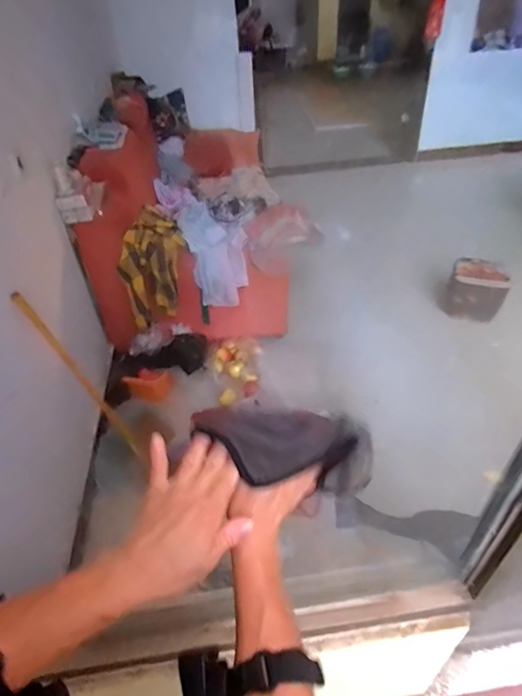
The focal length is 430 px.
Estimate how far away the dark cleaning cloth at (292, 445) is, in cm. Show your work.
Edges: (190, 433), (372, 453)
Real size ~ 18.0 cm
Apparent size = sqrt((372 - 190)**2 + (453 - 433)**2) = 183 px
Distance from the camera = focal length * real size / apparent size = 430 * 18.0 / 183 = 42.3 cm
